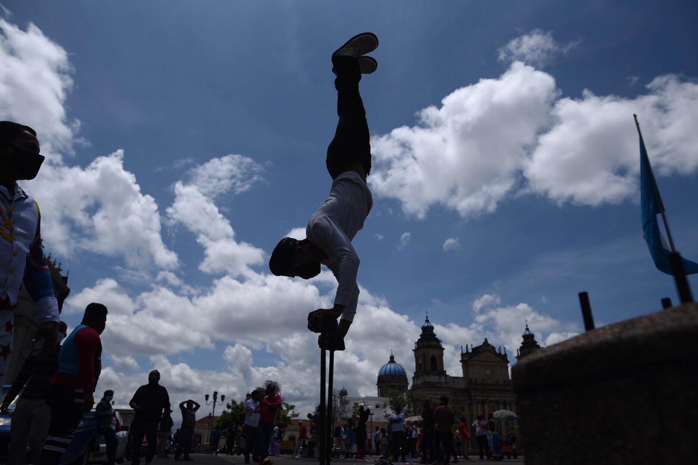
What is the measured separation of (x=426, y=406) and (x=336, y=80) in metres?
11.6

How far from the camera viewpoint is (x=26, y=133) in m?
2.52

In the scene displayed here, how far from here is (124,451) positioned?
1025 centimetres

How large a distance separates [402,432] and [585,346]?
1327 cm

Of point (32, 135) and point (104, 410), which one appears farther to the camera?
point (104, 410)

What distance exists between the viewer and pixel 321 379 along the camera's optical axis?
8.87ft

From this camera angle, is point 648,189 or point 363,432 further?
point 363,432

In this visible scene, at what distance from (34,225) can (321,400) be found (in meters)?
1.86

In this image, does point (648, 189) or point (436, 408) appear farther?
point (436, 408)

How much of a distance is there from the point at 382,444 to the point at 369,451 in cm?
2770

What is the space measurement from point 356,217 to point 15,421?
314cm

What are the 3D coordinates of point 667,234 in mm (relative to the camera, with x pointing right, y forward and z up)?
(1939, 2789, -9)

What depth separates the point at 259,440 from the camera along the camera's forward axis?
27.2 ft

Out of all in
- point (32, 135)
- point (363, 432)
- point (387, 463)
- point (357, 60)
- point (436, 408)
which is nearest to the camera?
point (32, 135)

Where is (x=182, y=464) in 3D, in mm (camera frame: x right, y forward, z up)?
(-3243, 8945, -4530)

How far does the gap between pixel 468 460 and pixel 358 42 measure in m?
15.9

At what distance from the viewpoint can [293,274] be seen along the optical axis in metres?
3.03

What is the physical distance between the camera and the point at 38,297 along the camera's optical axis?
2.71m

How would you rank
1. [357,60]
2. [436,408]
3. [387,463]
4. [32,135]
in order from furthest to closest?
1. [436,408]
2. [387,463]
3. [357,60]
4. [32,135]

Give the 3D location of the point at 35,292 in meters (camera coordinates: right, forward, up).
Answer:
(-1.84, 2.70, -0.35)

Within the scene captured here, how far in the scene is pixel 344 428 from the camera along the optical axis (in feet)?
65.1

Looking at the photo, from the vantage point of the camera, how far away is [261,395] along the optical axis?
34.7 feet

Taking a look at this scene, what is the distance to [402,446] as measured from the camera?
13.8 meters
